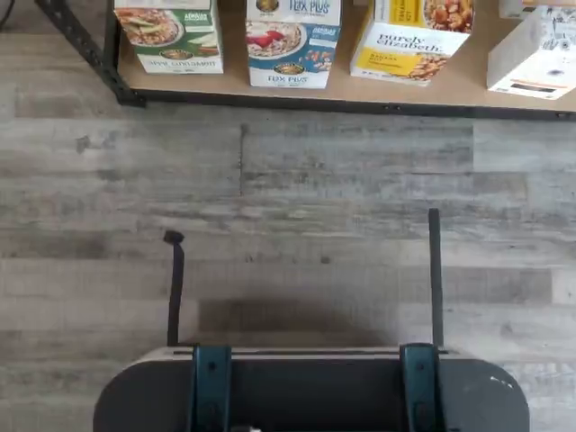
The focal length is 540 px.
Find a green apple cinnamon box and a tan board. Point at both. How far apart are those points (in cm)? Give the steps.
Green apple cinnamon box: pixel (175, 36), depth ≈ 76.0 cm
Tan board: pixel (461, 83), depth ≈ 92.1 cm
Offset in the image plane ≈ 44.8 cm
Depth offset = 92.1 − 76.0 = 16.1 cm
Straight-line distance = √(offset in the image plane² + depth offset²) = √(44.8² + 16.1²) = 47.6 cm
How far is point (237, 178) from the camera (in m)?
0.967
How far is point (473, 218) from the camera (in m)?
0.978
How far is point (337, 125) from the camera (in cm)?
98.2
